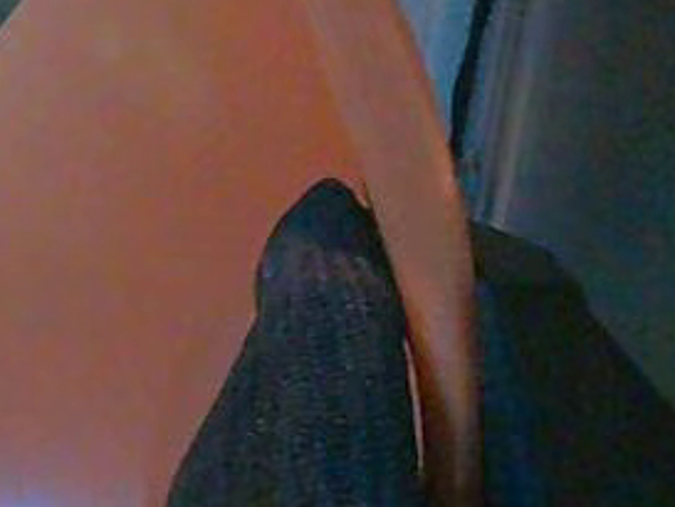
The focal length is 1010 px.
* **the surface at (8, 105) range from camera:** 19.4 cm
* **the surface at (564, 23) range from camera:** 49.8 cm
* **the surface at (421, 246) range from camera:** 7.7 cm
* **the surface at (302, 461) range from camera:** 6.3 cm
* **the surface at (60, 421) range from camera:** 20.9 cm
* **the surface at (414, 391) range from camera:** 7.1 cm
